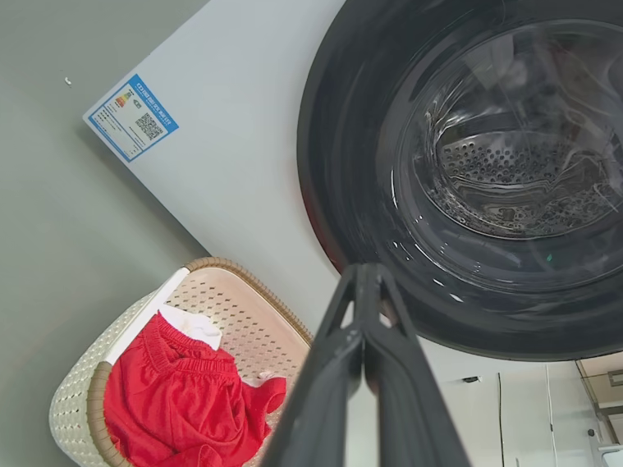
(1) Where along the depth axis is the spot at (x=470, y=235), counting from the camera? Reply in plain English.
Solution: It's roughly 514 millimetres from the lens.
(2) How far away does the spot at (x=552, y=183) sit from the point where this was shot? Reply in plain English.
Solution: 447 millimetres, roughly.
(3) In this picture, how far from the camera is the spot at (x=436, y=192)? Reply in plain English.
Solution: Around 494 millimetres.
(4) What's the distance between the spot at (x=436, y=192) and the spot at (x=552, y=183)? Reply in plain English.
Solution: I get 138 millimetres.
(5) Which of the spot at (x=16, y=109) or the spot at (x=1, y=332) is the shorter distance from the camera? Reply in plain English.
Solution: Closer: the spot at (x=1, y=332)
